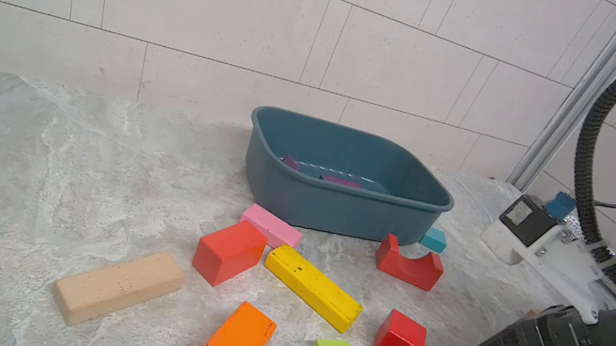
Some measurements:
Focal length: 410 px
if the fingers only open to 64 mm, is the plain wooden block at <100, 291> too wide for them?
no
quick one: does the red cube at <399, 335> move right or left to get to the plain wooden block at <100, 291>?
left
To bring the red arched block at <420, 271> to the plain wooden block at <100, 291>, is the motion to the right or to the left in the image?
left
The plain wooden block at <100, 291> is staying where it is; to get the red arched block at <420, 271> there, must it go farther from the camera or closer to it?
closer
